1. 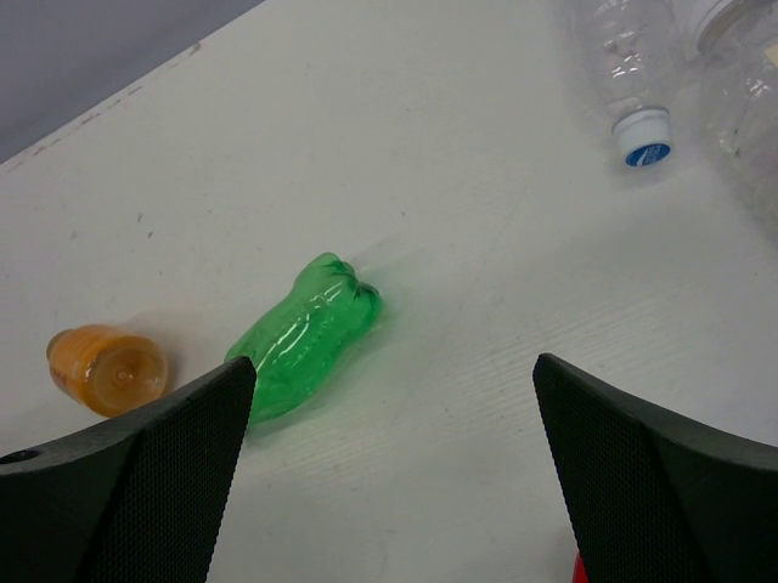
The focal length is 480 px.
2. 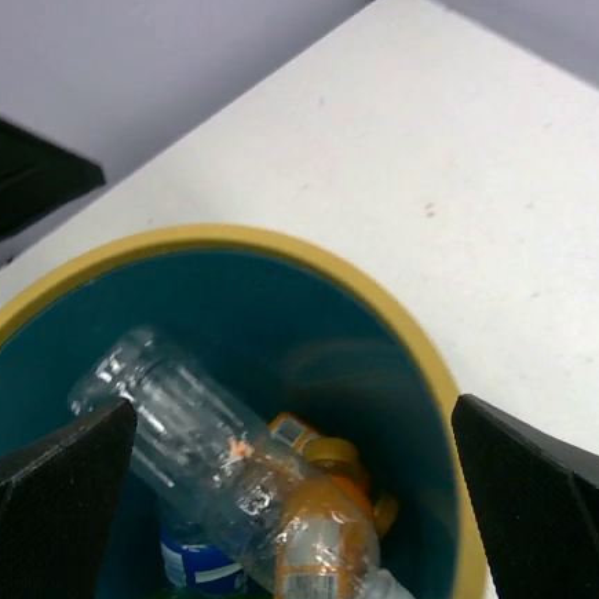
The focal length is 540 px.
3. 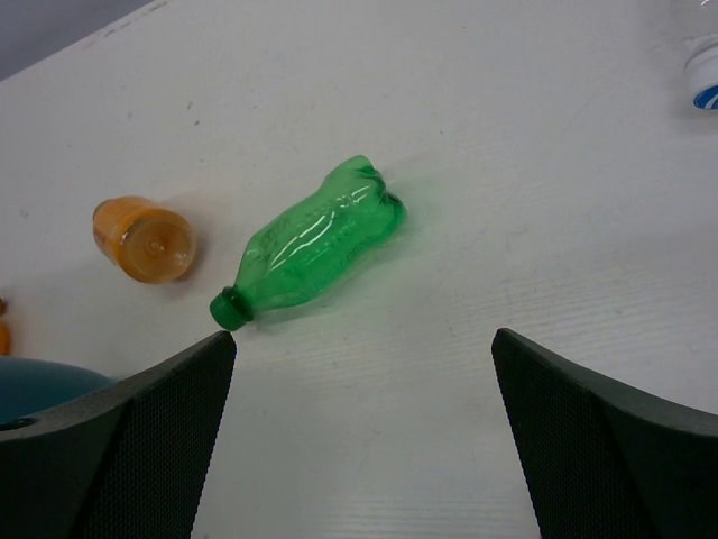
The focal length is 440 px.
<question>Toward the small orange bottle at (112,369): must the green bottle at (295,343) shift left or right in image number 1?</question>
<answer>Left.</answer>
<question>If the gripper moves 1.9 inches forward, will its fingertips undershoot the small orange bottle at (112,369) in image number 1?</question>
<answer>Yep.</answer>
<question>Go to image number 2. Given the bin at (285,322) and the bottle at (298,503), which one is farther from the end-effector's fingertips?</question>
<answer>The bottle.</answer>
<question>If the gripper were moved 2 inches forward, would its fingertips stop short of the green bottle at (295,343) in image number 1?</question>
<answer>Yep.</answer>
